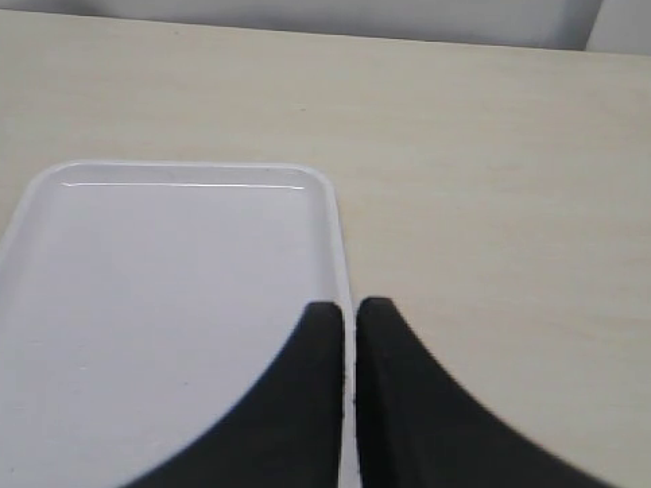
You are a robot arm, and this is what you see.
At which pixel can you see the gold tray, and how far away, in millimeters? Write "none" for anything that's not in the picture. none
Pixel x=201, y=415 or pixel x=31, y=220, farther from camera? pixel x=31, y=220
